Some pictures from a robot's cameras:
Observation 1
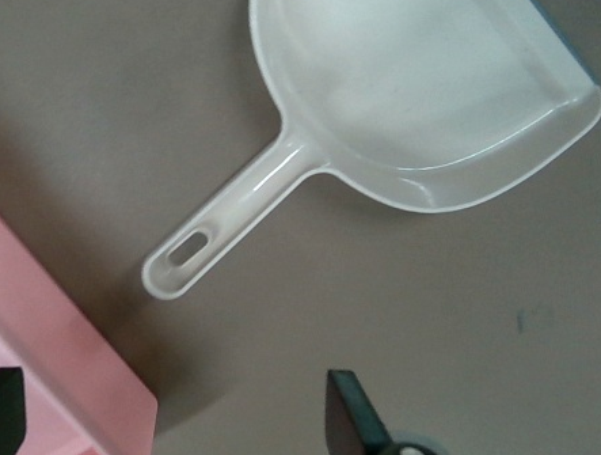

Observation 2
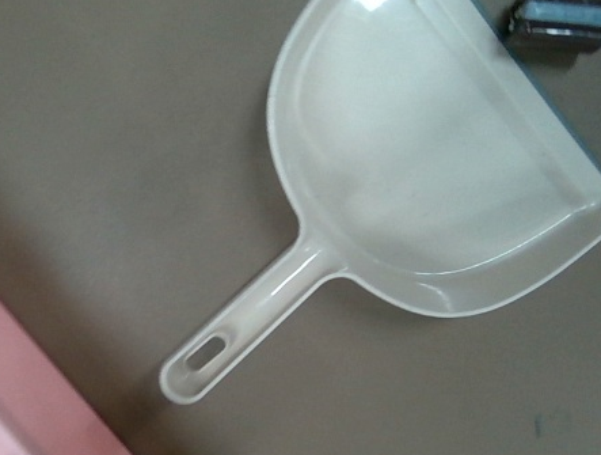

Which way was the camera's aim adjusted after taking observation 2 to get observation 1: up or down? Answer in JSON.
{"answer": "down"}
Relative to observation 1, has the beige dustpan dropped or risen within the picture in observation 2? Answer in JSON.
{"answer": "dropped"}
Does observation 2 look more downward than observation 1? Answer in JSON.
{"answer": "no"}
